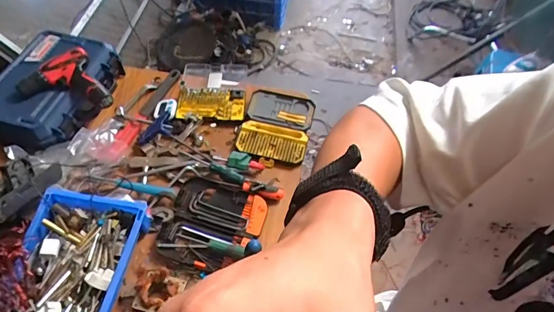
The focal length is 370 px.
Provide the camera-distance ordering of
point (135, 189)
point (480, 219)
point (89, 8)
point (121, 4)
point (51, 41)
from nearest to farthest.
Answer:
1. point (480, 219)
2. point (135, 189)
3. point (51, 41)
4. point (89, 8)
5. point (121, 4)

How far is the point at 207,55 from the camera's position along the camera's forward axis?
2531mm

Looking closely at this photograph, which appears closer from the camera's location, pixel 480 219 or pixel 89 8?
pixel 480 219

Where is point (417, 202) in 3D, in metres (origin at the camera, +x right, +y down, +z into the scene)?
(0.125, 0.041, 0.328)

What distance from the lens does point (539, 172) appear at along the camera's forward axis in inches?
10.12

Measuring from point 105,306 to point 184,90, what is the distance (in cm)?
62.1

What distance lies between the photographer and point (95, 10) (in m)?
1.943

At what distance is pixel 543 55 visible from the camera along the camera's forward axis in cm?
186.0

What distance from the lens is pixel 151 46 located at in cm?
227.9

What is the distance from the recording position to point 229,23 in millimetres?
2488

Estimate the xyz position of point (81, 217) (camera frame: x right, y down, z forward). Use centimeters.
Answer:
(-41.1, 12.9, 78.0)

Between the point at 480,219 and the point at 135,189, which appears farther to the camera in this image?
the point at 135,189

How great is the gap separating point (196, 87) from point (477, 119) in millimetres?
946

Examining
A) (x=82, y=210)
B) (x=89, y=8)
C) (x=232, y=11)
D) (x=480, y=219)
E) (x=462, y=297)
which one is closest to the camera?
(x=480, y=219)

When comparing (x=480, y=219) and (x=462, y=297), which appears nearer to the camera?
(x=480, y=219)

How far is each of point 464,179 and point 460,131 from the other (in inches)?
1.57

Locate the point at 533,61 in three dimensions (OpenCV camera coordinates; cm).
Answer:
(123.2, -45.7, 178.4)

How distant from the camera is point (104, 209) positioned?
80.0cm

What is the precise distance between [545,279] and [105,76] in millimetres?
1094

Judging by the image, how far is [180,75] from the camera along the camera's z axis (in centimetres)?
112.4

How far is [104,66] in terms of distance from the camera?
3.445 feet

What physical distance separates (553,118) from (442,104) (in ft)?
0.269

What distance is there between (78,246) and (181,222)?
0.212 metres
